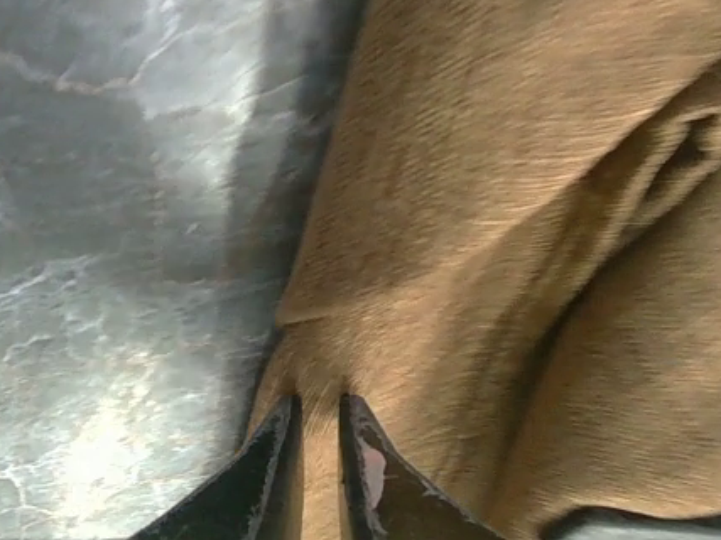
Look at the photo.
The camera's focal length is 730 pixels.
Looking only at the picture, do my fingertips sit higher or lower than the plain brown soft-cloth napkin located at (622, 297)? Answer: lower
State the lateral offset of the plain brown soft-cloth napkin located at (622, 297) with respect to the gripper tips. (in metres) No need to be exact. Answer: right by 0.06
